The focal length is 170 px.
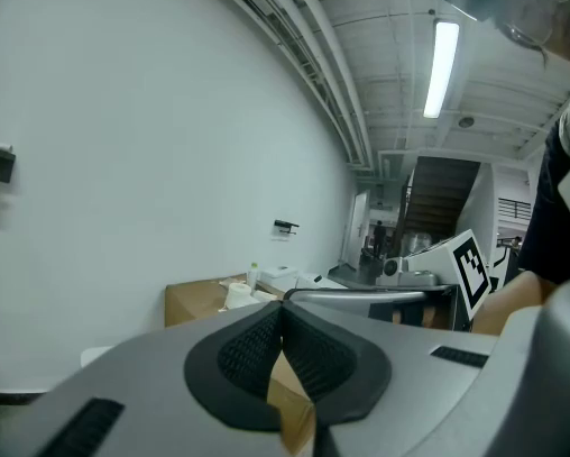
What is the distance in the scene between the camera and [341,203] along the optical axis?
314.1cm

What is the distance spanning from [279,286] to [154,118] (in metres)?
1.23

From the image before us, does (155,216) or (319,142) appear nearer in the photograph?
(155,216)

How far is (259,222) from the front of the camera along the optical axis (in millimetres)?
1274

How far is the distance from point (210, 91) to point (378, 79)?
1.92 meters

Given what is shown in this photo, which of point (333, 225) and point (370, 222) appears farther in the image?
point (370, 222)

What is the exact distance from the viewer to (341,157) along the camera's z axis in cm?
281.5

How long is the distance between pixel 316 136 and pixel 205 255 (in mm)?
1817

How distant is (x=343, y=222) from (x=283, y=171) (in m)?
2.45

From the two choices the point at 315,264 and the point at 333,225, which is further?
the point at 333,225

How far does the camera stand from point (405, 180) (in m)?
3.57

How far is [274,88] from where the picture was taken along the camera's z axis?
1129 millimetres

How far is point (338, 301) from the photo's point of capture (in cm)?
11.8

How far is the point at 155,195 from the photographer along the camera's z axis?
632mm

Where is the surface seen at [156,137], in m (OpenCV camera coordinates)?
(-0.565, -0.396, 0.575)

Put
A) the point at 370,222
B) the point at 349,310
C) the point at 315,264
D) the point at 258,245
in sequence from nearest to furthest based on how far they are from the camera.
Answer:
the point at 349,310, the point at 258,245, the point at 315,264, the point at 370,222

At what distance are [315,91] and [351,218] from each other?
10.216 feet

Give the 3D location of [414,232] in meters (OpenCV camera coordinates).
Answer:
(2.837, 0.129, 3.242)

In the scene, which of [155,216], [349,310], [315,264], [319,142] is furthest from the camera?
[315,264]

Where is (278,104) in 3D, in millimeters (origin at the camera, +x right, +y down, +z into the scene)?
(-44, -1030, 1215)

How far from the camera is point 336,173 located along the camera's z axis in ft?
8.65

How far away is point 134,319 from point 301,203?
1.65 meters

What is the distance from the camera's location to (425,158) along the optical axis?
8.937 ft
